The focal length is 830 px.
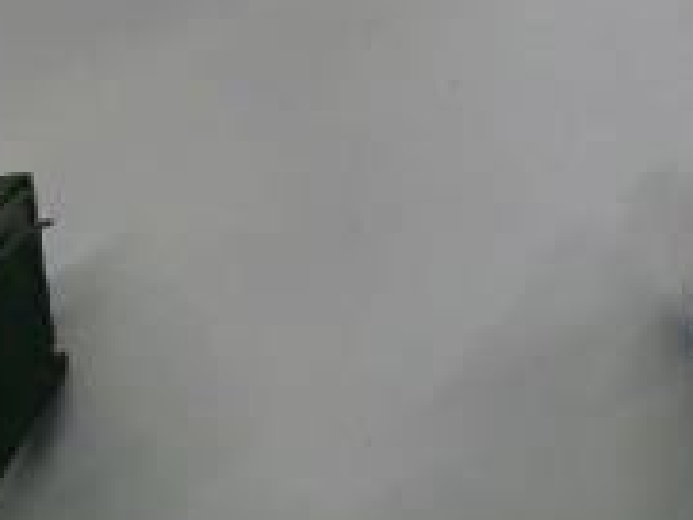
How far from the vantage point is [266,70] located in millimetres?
119

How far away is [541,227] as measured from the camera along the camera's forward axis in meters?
0.110

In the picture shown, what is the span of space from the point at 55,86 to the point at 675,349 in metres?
0.091

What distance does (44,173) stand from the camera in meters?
0.111

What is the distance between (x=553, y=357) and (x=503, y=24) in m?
0.051

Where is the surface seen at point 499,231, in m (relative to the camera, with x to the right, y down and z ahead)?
(0.020, -0.004, 0.110)

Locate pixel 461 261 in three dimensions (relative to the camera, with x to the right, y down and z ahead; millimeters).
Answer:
(15, 0, 108)

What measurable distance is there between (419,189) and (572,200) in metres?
0.021

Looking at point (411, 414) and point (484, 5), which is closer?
point (411, 414)

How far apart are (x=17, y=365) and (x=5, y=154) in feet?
0.137

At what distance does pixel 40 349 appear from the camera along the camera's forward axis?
0.291 ft

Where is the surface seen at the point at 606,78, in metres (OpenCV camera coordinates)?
(0.038, -0.026, 0.120)

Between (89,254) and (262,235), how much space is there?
0.073 feet

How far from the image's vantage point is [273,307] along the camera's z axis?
0.104 m

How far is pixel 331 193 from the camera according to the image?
4.38 inches

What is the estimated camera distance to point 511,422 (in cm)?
10.0

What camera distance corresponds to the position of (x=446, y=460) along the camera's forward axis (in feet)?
0.320

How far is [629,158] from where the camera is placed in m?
0.115

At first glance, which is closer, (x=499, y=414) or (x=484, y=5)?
(x=499, y=414)

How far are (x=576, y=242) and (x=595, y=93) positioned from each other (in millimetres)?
24

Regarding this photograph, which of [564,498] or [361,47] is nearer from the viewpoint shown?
[564,498]
